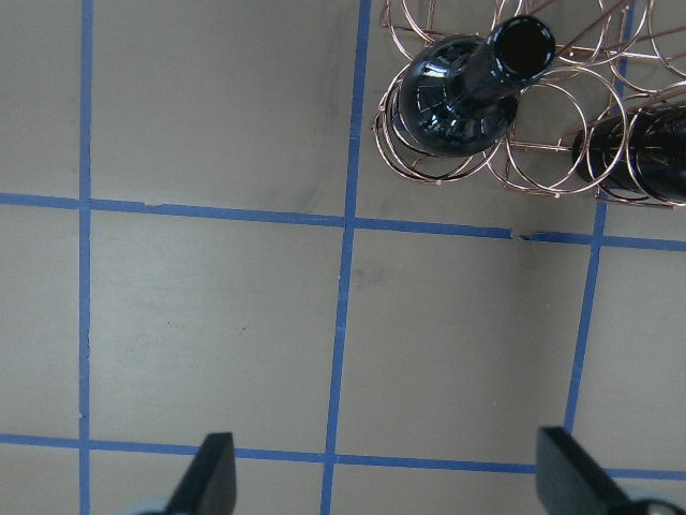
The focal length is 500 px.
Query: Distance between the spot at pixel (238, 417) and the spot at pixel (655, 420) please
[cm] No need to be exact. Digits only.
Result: 42
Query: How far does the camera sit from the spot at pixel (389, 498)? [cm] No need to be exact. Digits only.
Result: 51
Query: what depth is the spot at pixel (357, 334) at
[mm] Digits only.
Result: 481
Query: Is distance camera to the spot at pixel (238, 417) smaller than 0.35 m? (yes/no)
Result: no
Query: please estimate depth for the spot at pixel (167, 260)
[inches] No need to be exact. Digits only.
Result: 18
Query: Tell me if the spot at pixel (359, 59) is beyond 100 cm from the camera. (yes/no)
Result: no
